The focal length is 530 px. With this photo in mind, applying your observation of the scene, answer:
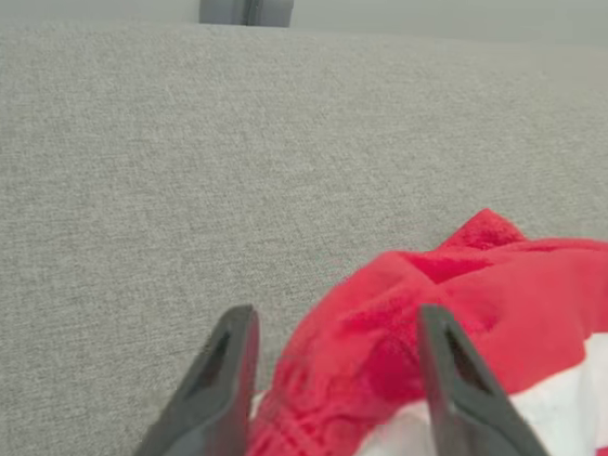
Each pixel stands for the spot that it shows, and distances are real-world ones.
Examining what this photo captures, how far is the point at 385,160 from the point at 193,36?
5.97 inches

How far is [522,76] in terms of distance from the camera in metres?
0.39

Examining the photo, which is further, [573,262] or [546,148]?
[546,148]

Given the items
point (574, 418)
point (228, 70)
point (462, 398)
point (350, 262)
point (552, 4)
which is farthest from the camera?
point (552, 4)

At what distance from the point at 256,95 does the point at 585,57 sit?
329mm

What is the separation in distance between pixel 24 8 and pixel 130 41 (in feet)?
1.24

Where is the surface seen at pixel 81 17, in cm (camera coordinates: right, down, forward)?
(-24.7, -23.3, 63.7)

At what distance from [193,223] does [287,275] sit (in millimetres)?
43

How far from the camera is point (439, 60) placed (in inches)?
15.00

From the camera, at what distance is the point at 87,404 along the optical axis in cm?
16.0

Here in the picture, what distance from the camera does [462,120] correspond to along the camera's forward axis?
1.037ft

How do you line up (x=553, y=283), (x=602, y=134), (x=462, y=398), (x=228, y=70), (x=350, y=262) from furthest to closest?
(x=602, y=134)
(x=228, y=70)
(x=350, y=262)
(x=553, y=283)
(x=462, y=398)

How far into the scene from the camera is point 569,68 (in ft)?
1.40

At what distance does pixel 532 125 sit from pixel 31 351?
11.79 inches

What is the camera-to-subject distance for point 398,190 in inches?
10.08

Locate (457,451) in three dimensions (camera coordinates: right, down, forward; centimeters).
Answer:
(2.3, 3.4, 7.6)

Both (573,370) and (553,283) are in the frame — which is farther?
(553,283)

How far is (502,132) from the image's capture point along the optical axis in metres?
0.32

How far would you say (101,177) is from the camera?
0.23m

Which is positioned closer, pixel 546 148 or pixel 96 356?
pixel 96 356

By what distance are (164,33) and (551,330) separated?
29.0 cm

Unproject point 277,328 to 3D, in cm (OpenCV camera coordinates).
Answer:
(-0.9, 3.6, 18.8)

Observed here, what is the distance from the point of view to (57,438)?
15.2 cm
